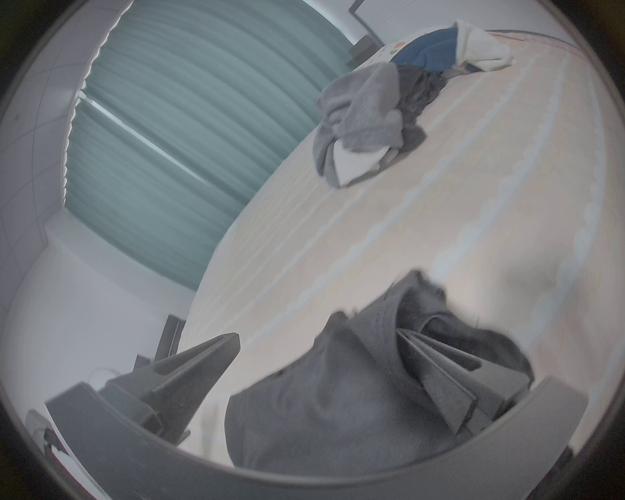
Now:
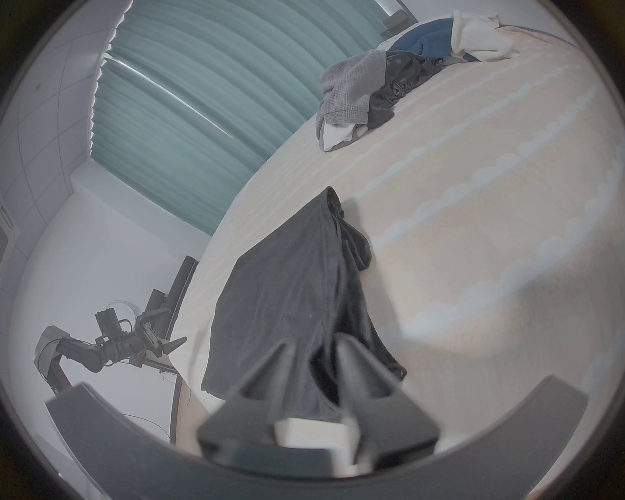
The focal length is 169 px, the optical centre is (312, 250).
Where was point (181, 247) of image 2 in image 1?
[162, 305]
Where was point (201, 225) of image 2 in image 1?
[182, 280]
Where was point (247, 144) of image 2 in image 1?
[224, 190]
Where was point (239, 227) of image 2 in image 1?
[229, 291]
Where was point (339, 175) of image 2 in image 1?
[389, 220]
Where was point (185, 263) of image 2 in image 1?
[169, 323]
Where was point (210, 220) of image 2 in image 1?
[190, 274]
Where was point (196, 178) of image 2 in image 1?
[173, 230]
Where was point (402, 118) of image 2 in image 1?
[446, 138]
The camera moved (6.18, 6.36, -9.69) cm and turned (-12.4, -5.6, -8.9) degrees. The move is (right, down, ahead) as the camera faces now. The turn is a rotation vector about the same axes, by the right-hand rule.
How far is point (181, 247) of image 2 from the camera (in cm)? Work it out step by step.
Same point in image 1: (162, 305)
Lens distortion: too large to triangulate
Depth ~ 209.4 cm
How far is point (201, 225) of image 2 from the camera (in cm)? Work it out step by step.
Same point in image 1: (182, 280)
Lens distortion: too large to triangulate
Depth ~ 229.9 cm
